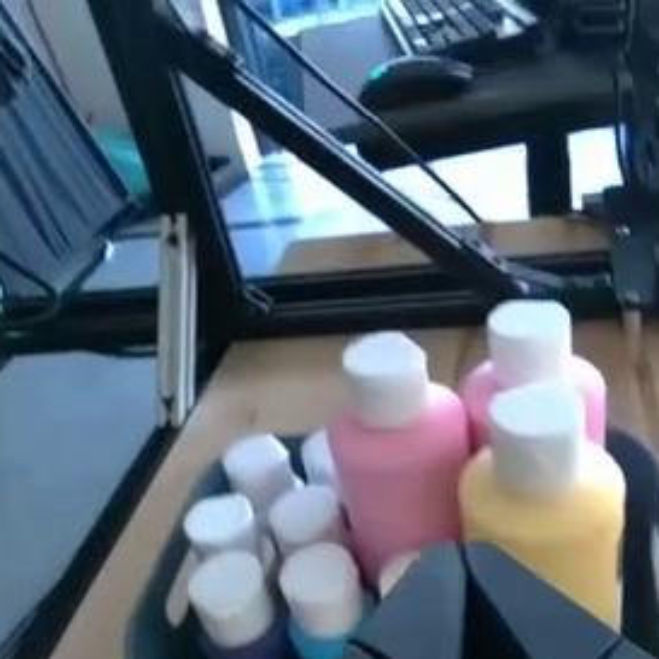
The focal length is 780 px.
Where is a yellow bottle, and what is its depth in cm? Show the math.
Position in the image: (544, 486)
Opposite edges: (459, 497), (623, 505)
Size in the image = √((623 - 459)² + (505 - 497)²) = 164 px
True size ≈ 4.8 cm
Distance = focal length · true size / size in the image = 780 · 4.8 / 164 = 22.8 cm
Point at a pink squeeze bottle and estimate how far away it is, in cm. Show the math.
Position in the image: (399, 426)
Opposite edges: (334, 465), (466, 436)
Size in the image = √((466 - 334)² + (465 - 436)²) = 135 px
True size ≈ 4.6 cm
Distance = focal length · true size / size in the image = 780 · 4.6 / 135 = 26.6 cm
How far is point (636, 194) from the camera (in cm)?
64.9
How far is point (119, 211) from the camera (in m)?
3.097
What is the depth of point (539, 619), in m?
0.079
